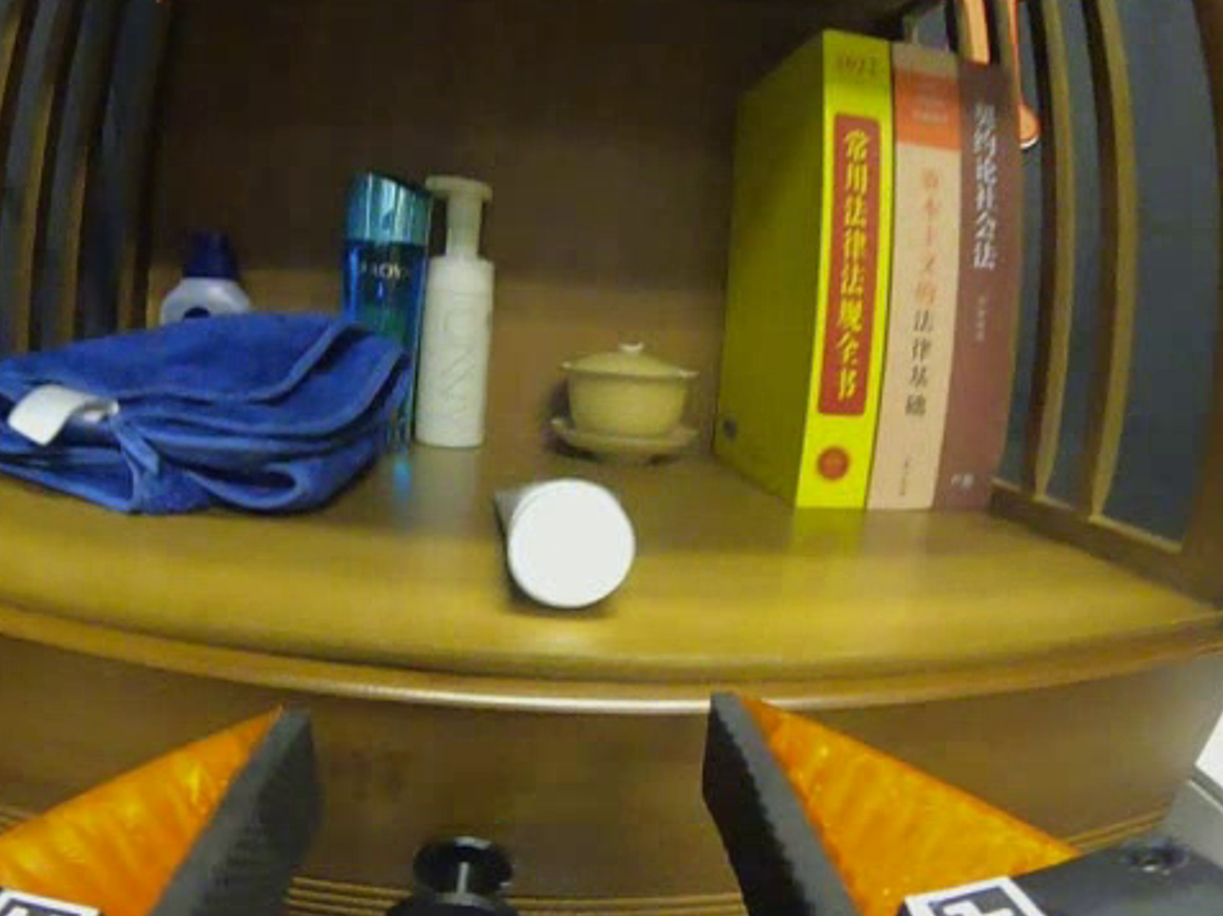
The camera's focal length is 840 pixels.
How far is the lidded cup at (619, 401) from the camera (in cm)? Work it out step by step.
Physical span ≈ 8.1 cm
Edge pixels: (555, 401), (688, 401)
Span in pixels = 688 - 555 = 133 px
Depth = focal length × physical span / span in pixels = 840 × 8.1 / 133 = 51.2 cm
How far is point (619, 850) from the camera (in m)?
0.20
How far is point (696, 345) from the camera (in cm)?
56.2
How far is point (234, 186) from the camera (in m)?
0.55
